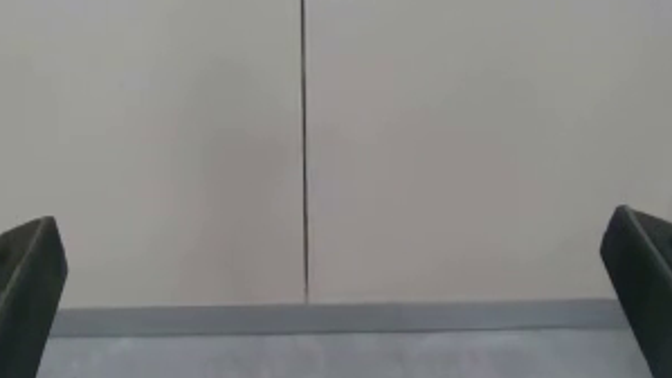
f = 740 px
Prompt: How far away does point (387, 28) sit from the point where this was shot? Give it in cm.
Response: 66.1

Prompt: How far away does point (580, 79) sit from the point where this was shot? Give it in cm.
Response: 70.6

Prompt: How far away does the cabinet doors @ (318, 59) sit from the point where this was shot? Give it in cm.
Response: 67.7

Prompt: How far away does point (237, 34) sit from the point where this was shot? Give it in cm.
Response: 65.6

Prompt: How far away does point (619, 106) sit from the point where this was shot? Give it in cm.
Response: 72.8

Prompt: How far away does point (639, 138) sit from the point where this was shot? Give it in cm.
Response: 75.2

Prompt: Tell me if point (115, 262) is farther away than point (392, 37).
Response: Yes.

